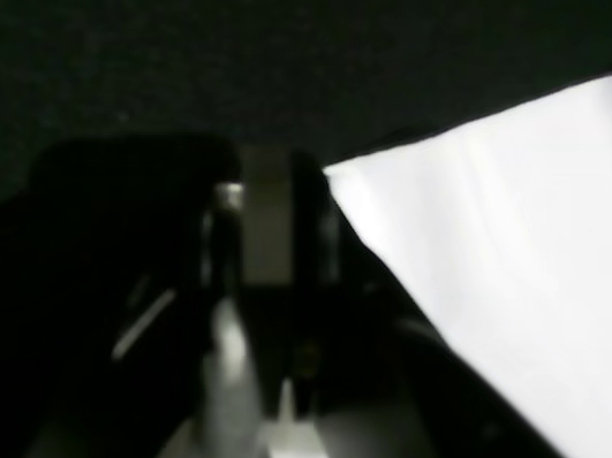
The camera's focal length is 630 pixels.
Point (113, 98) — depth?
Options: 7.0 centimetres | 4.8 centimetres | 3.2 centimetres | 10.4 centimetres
10.4 centimetres
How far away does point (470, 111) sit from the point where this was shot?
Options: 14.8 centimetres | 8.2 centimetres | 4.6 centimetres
14.8 centimetres
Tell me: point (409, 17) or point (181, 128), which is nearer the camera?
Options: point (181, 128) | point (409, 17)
point (181, 128)
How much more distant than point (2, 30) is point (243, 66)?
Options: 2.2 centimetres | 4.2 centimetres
2.2 centimetres
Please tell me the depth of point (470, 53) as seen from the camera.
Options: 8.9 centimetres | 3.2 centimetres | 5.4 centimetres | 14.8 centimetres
14.8 centimetres
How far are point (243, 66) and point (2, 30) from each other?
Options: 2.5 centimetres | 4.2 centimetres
4.2 centimetres
